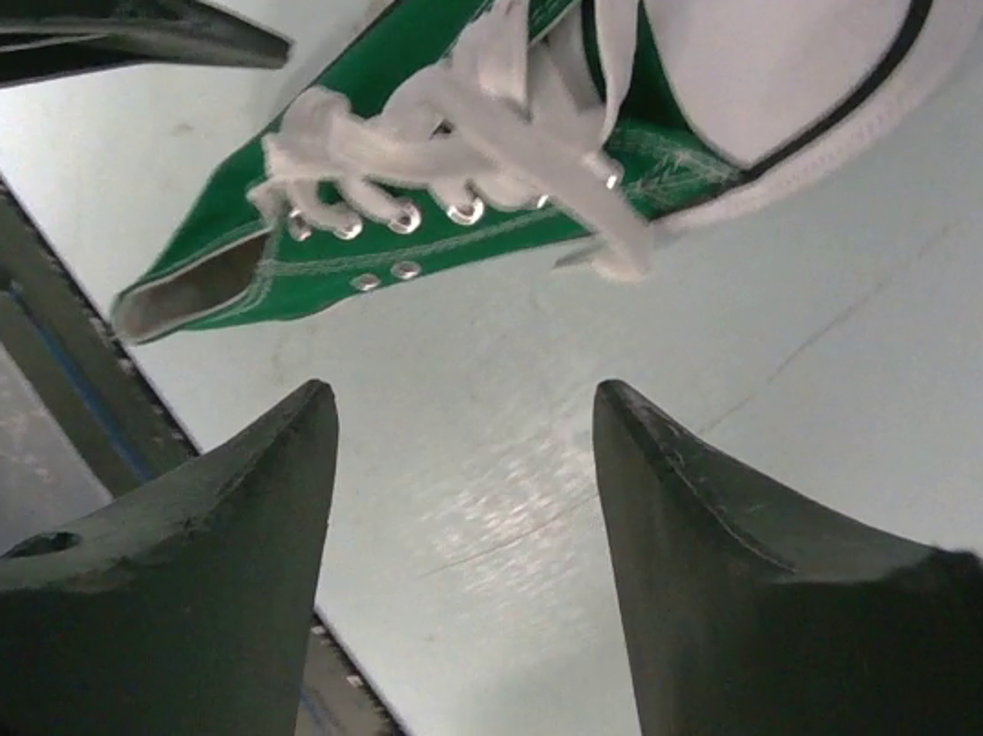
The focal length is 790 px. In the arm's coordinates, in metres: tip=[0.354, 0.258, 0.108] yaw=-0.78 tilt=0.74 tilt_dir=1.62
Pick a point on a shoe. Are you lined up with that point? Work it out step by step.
Shoe: at (693, 19)
Where the gripper would land if it went straight down: (664, 240)
Gap right in the picture ≈ 0.018 m
Gap up in the picture ≈ 0.064 m
Picture right, in the arm's axes = (cos(yaw), sin(yaw)) = (cos(-0.78), sin(-0.78)) = (0.711, -0.703)
Picture up, in the arm's axes = (-sin(yaw), cos(yaw)) = (0.703, 0.711)
Move = gap right · picture right + gap up · picture up = 0.018 · (0.711, -0.703) + 0.064 · (0.703, 0.711) = (0.058, 0.033) m
New position = tip + move = (0.354, 0.258) + (0.058, 0.033) = (0.412, 0.291) m
Length of the move = √(0.058² + 0.033²) = 0.067 m
Lined up (within 0.02 m)? 0.067 ≥ 0.02, so no
